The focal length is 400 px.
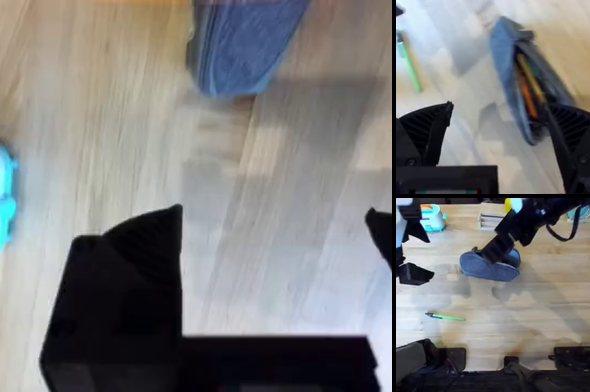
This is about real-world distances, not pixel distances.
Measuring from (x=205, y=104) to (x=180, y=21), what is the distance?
7.6 centimetres

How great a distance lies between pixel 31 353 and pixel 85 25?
1.195ft

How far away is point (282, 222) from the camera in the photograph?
368mm

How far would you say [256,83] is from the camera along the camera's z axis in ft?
1.065

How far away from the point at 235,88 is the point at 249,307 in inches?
8.18

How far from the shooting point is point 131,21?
0.366 metres

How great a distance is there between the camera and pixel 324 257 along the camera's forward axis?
36.5 cm

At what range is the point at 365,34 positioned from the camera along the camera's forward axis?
329mm

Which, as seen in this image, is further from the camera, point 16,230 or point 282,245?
point 16,230

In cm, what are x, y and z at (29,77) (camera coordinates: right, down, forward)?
(-16.9, -11.9, 39.7)

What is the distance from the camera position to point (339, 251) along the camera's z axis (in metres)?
0.361

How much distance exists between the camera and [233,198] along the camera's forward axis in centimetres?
37.3

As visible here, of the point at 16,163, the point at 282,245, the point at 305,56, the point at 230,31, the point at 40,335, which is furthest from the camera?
the point at 40,335

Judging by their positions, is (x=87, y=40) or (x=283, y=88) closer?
(x=283, y=88)

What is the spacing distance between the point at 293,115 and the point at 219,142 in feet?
0.228

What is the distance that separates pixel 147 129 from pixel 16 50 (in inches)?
6.19

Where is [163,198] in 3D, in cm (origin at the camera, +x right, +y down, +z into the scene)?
(-3.3, 0.3, 38.8)

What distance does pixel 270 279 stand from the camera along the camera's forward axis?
379mm

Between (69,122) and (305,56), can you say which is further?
(69,122)

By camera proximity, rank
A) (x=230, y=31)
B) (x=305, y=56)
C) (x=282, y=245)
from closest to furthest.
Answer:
(x=230, y=31)
(x=305, y=56)
(x=282, y=245)

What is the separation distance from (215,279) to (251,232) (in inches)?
2.37

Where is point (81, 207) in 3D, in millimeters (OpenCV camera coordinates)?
(-119, 12, 408)

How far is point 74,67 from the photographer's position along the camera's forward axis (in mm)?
385
